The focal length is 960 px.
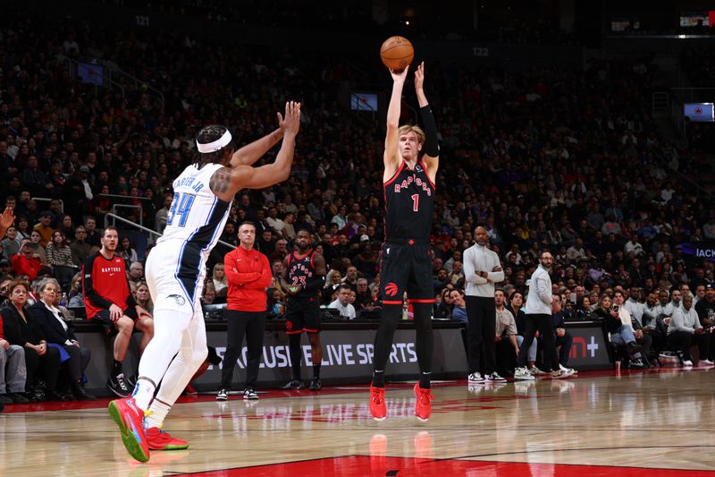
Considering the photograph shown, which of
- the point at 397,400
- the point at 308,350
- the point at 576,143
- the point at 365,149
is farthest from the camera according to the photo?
the point at 576,143

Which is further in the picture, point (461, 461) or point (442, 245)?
point (442, 245)

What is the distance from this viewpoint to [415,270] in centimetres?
753

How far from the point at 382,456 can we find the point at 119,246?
11227 millimetres

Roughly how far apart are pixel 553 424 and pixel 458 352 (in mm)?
8391

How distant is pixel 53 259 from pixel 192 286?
9193 millimetres

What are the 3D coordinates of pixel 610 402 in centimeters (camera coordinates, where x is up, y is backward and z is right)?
(-167, -980, 258)

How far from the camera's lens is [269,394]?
40.3 ft

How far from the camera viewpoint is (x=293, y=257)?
1309 centimetres

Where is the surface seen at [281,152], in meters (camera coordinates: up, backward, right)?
(0.55, -6.20, -0.49)

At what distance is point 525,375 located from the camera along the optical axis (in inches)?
591

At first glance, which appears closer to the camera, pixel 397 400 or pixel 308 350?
pixel 397 400

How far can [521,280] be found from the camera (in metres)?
19.6

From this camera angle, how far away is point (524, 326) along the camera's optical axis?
1656 cm

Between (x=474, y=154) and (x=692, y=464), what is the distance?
23435 mm

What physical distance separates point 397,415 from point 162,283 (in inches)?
125

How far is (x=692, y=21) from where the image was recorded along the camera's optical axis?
120ft

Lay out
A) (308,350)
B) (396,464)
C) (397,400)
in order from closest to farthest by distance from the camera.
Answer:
(396,464) < (397,400) < (308,350)

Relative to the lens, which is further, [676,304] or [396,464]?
[676,304]

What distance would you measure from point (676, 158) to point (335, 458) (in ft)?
93.6

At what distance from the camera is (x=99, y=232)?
1661 cm

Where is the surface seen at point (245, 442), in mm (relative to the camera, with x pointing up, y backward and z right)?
(-1378, -6504, -759)

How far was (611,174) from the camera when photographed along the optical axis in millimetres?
29016
